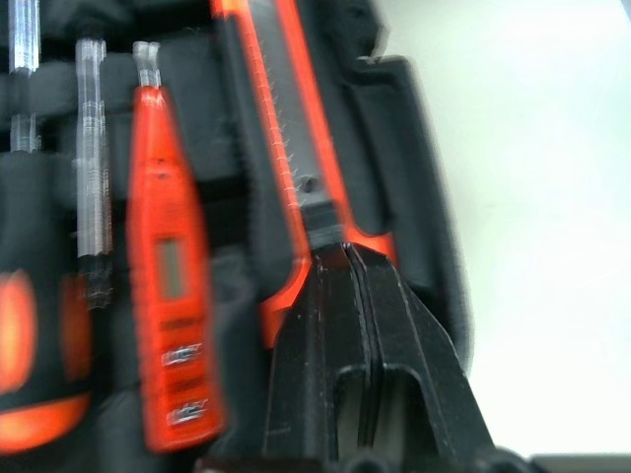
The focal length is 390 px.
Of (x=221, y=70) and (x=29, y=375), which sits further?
(x=221, y=70)

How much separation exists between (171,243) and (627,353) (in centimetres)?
13.8

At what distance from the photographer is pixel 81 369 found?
0.105 m

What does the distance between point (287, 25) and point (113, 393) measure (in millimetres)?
120

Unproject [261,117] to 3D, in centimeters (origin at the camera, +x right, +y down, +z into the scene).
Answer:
(-1.5, -3.6, 11.4)

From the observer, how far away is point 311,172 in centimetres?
11.0

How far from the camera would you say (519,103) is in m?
0.139

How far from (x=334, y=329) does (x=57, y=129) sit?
0.113 m

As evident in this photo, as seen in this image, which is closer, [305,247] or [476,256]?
[305,247]

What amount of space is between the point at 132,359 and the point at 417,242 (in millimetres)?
83

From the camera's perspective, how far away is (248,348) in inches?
3.90

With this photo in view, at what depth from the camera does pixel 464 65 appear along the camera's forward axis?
144 millimetres

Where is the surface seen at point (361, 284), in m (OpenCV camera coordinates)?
(0.009, 0.009, 0.077)

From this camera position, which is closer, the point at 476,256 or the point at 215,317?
the point at 215,317

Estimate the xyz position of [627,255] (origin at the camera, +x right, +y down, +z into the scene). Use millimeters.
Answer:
(100, 5, 123)

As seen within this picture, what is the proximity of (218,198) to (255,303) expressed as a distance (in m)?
0.036

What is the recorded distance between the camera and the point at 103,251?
0.111 m

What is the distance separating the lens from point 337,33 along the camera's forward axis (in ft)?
0.384

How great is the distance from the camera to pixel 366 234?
10.6cm

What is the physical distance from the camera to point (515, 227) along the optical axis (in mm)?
127

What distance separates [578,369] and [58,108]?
17.8 cm
